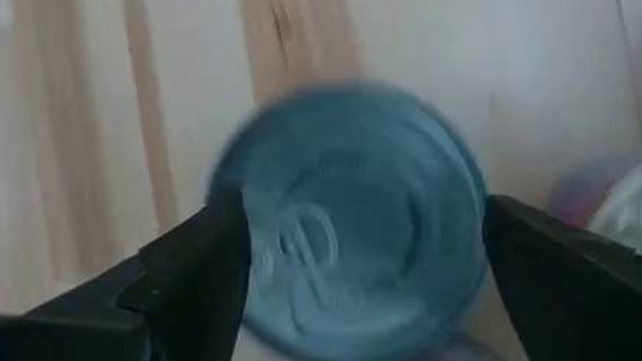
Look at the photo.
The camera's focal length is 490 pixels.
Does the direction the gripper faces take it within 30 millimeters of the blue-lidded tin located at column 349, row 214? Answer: Yes.
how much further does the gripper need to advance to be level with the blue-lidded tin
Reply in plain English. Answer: For the fingertips to be even with the blue-lidded tin, the arm must advance 29 millimeters.
